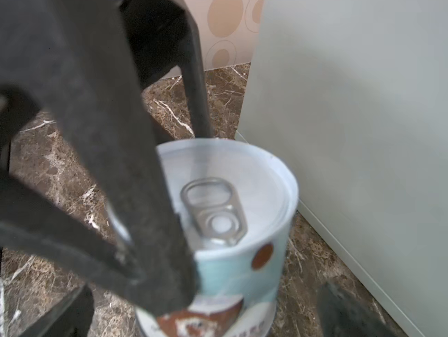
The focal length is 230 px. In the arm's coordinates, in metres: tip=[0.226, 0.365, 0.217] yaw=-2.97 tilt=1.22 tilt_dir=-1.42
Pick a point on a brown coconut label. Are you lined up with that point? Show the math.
Brown coconut label: pixel (233, 273)
Where the gripper would land if lowered straight down: (204, 295)
Gap right in the picture: about 0.005 m
Gap up in the picture: about -0.005 m (as if seen from straight overhead; perspective puts the point's pixel above the landing spot)
Picture right, in the arm's axes = (cos(yaw), sin(yaw)) = (cos(-2.97), sin(-2.97)) = (-0.985, -0.171)
Picture up, in the arm's axes = (-sin(yaw), cos(yaw)) = (0.171, -0.985)
Move = gap right * picture right + gap up * picture up = 0.005 * (-0.985, -0.171) + (-0.005) * (0.171, -0.985) = (-0.006, 0.004) m
New position = tip + move = (0.226, 0.365) + (-0.006, 0.004) = (0.220, 0.369) m
Distance to move = sqrt((-0.006)^2 + 0.004^2) = 0.007 m
Lined up (within 0.02 m)? 0.007 < 0.02, so yes
